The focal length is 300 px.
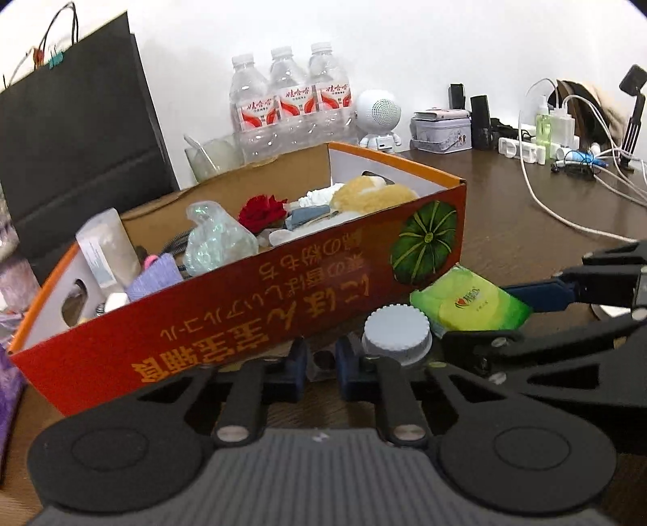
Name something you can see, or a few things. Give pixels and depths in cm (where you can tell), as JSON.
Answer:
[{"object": "grey ridged bottle cap", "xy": [396, 336], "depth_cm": 15.6}, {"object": "red fabric flower", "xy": [263, 213], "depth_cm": 31.0}, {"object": "crinkled clear bag", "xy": [218, 239]}, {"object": "pale tube", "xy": [107, 247], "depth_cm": 24.5}]

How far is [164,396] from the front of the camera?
0.243ft

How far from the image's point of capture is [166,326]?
139 millimetres

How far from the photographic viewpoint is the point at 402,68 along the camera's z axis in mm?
473

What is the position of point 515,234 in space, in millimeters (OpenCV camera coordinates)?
(185, -35, 246)

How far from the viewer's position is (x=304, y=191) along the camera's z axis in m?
0.371

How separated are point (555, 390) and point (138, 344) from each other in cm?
18.1

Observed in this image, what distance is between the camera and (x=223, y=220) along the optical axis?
242 millimetres

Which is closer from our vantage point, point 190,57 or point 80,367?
point 80,367

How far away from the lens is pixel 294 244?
0.149 metres

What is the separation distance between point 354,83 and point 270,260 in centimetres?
46.4

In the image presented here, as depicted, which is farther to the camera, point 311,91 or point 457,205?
point 311,91

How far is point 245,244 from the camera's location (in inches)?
9.43

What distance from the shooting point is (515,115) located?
619mm

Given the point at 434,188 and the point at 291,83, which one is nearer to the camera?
the point at 434,188

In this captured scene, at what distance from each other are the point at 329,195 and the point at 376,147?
237 mm

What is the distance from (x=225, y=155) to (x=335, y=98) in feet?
0.631

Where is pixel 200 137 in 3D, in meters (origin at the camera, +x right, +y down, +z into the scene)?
(-0.193, -0.212, 0.419)
